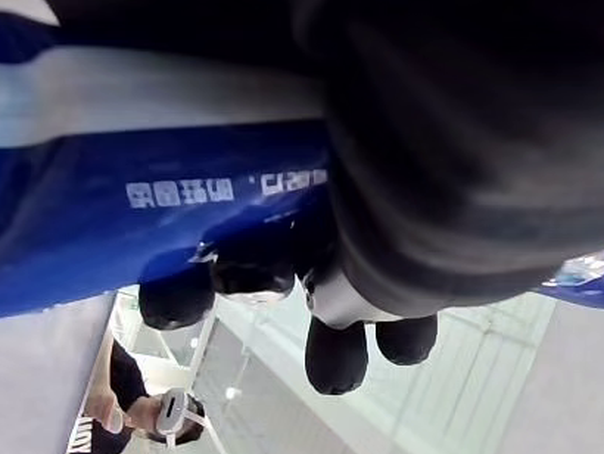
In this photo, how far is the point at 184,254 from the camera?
0.09 m

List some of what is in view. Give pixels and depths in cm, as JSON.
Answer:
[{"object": "tube", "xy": [64, 187], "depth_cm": 7.7}]

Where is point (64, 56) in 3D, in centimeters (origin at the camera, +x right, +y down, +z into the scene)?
(-3.9, -2.7, 7.9)

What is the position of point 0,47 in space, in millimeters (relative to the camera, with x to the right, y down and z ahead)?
(-49, -29, 80)

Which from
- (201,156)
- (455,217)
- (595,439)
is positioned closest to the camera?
(455,217)

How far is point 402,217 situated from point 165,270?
0.167ft

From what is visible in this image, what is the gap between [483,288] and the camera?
70 mm

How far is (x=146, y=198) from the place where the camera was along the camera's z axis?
0.268 feet

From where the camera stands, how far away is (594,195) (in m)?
0.06

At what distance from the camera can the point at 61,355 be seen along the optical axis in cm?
34.6

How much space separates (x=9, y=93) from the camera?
0.08 meters

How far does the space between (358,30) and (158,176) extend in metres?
0.04

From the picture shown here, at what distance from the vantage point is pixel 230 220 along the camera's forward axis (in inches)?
3.46

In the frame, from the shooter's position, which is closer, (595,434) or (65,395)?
(65,395)

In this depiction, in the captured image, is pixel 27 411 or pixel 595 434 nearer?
pixel 27 411

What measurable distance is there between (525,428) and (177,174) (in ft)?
3.90

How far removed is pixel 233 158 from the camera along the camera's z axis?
0.08 metres
